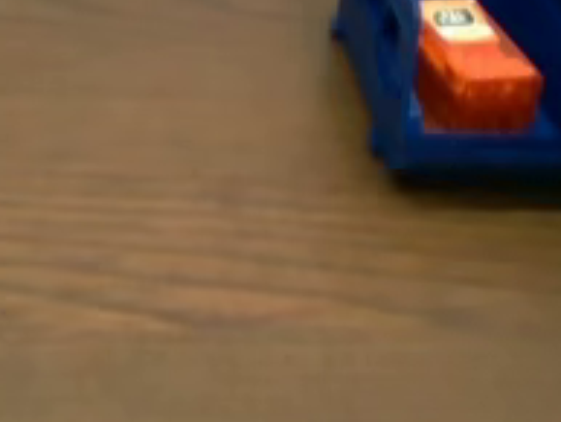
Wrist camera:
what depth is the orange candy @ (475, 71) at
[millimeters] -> 385
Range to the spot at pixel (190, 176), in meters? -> 0.387
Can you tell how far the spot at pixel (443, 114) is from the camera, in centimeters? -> 38.9
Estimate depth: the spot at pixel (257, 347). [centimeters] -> 32.0
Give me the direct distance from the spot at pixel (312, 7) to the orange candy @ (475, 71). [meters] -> 0.151
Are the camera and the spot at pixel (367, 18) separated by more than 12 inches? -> Yes.
